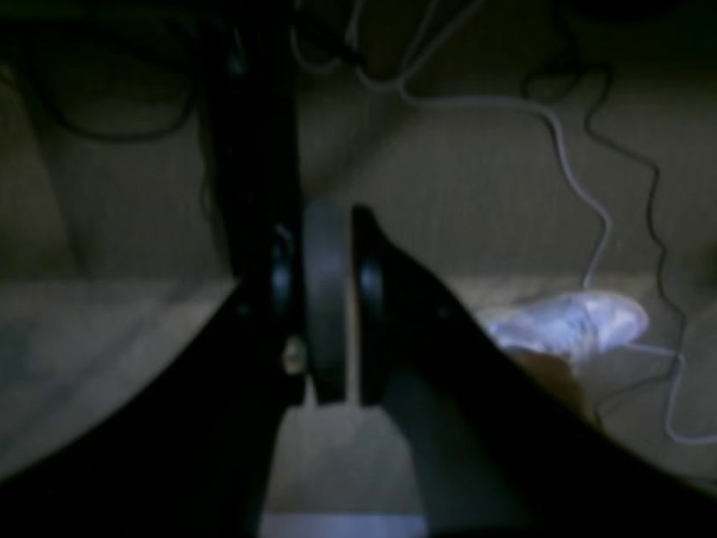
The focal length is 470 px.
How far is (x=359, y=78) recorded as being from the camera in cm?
67.2

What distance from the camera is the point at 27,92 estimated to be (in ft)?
2.186

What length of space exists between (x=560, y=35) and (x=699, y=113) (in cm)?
25.2

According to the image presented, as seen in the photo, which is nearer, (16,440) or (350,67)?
(350,67)

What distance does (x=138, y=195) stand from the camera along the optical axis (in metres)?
0.745

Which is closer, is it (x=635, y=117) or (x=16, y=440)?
(x=635, y=117)

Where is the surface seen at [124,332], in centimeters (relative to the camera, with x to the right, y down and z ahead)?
(-43.0, 11.7, 85.4)

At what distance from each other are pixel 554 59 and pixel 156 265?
2.277ft

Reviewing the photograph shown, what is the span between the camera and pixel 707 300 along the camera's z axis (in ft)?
2.833

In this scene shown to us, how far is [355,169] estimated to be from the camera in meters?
0.732

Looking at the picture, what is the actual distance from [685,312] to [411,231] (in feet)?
1.749

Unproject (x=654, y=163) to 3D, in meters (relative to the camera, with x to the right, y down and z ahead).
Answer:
(0.457, -0.164, 0.748)

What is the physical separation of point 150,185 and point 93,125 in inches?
4.46

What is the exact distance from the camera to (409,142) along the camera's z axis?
717mm

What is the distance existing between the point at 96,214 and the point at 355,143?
43.5 centimetres

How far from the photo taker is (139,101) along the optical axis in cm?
68.2

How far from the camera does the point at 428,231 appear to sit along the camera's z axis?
0.783 metres

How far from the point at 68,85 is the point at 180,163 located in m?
0.183

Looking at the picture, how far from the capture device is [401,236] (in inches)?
30.90

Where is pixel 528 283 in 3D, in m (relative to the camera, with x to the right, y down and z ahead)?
(0.295, 0.025, 0.834)
